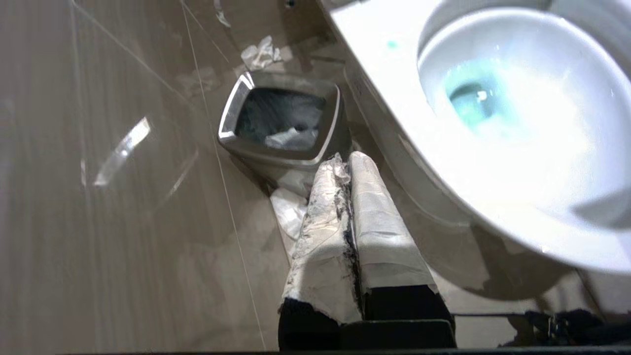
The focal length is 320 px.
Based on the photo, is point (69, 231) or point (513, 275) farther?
point (513, 275)

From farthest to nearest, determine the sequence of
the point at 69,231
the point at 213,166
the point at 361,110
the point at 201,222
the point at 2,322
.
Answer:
1. the point at 361,110
2. the point at 213,166
3. the point at 201,222
4. the point at 69,231
5. the point at 2,322

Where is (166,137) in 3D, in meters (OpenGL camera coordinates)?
(-0.207, 0.063, -0.441)

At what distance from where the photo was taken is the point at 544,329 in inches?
20.74

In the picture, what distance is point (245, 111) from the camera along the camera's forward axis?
0.632 meters

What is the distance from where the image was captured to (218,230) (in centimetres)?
49.1

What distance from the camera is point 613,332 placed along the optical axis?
45.0 cm

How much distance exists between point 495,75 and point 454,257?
39.9 centimetres

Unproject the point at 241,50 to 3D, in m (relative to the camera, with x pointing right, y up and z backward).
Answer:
(-0.224, 0.397, -0.955)

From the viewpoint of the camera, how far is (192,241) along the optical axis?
16.16 inches

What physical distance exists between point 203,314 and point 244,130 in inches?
14.37

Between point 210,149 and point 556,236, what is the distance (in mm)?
528

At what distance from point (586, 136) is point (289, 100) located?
1.673 ft

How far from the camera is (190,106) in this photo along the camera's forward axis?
567mm

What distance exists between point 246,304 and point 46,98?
1.203ft

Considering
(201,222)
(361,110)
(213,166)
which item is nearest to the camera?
(201,222)

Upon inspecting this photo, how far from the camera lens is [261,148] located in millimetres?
579

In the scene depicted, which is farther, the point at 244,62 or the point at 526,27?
the point at 244,62

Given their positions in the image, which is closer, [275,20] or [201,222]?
[201,222]

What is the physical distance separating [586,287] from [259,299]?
67.9 centimetres

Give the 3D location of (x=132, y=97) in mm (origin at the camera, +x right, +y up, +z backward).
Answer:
(-229, 106, -396)

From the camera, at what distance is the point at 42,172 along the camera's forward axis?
0.241 m

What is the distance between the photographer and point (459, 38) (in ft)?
1.751
